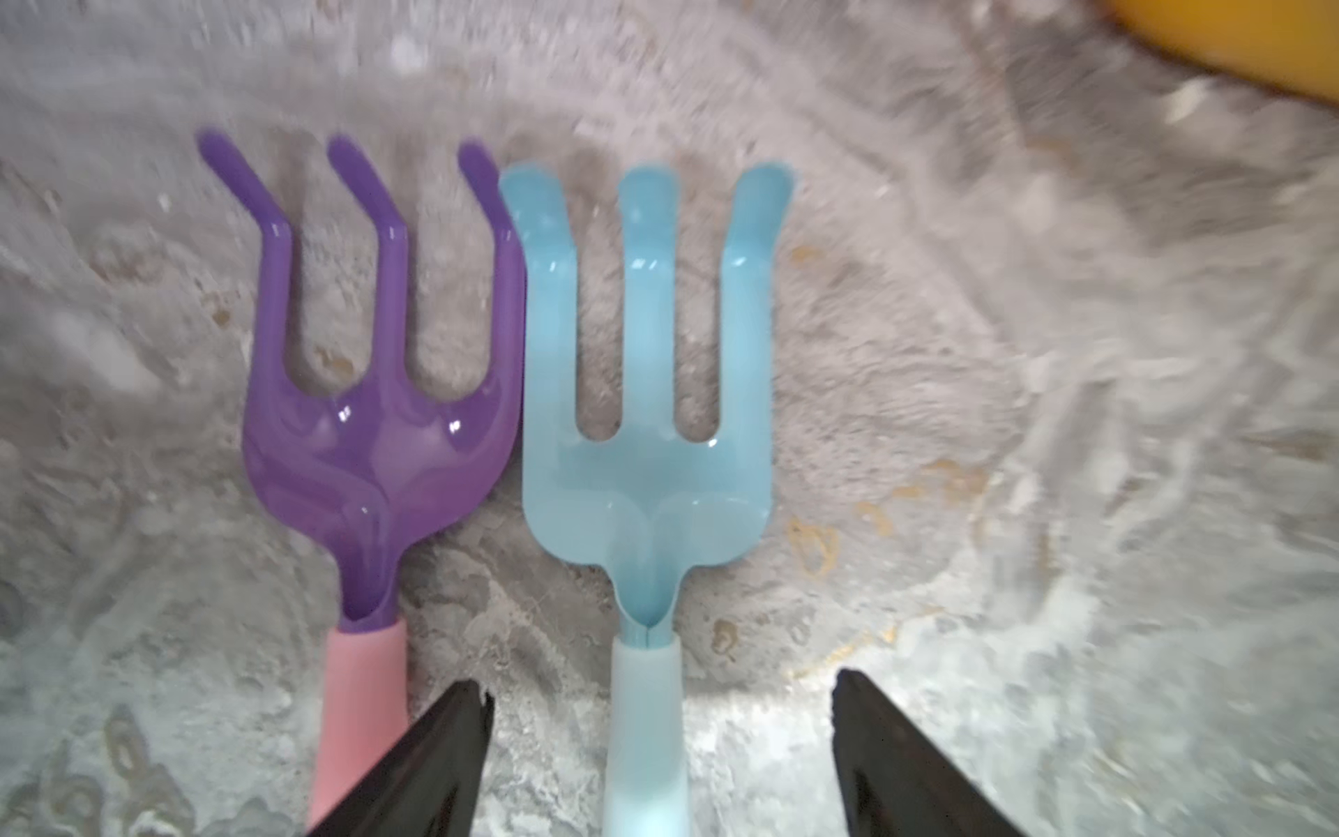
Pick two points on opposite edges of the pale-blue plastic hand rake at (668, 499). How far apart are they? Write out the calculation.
Actual size ≈ 6.5 cm
Edges: (522, 501), (771, 499)
Apparent size = √((771 - 522)² + (501 - 499)²) = 249 px
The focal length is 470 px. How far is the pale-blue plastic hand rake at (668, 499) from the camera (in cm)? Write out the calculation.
Depth = focal length × actual size / apparent size = 470 × 6.5 / 249 = 12.3 cm
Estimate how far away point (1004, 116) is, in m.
0.128
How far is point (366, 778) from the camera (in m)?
0.069
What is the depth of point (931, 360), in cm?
12.7
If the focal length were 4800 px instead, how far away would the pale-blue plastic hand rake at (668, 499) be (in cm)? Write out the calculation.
Depth = focal length × actual size / apparent size = 4800 × 6.5 / 249 = 125.3 cm
